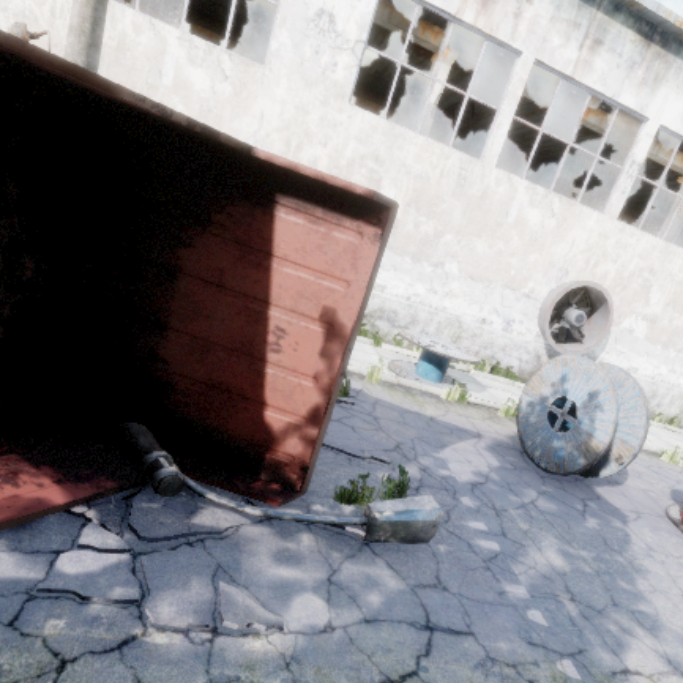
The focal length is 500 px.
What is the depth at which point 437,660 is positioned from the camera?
3604mm

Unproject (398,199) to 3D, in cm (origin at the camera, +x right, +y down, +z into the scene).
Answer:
(156, -361, 1370)

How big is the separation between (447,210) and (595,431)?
804cm

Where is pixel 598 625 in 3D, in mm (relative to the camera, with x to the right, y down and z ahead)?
(2593, 2872, 4541)

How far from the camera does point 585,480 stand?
8.57 metres

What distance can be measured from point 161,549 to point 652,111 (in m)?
16.0

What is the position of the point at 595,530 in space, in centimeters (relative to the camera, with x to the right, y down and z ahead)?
(365, 273, 664)

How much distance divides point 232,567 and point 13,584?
4.76 feet

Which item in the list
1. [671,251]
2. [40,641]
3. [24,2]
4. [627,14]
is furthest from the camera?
[671,251]

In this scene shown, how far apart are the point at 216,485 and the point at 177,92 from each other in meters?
10.6

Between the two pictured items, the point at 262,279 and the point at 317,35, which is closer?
the point at 262,279

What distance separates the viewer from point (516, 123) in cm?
2643

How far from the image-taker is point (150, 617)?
3.36 metres

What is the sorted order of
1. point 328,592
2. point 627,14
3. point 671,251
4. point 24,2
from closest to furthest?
1. point 328,592
2. point 24,2
3. point 627,14
4. point 671,251

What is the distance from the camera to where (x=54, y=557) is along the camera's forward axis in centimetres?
370

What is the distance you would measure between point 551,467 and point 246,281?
6188 mm

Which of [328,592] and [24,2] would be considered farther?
[24,2]

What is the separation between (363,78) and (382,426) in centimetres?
2572

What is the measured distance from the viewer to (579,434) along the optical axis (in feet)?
25.8

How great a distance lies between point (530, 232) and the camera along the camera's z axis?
1428 cm

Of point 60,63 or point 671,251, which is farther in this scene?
point 671,251

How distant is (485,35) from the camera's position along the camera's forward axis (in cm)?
1310

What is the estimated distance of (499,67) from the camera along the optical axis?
1590cm
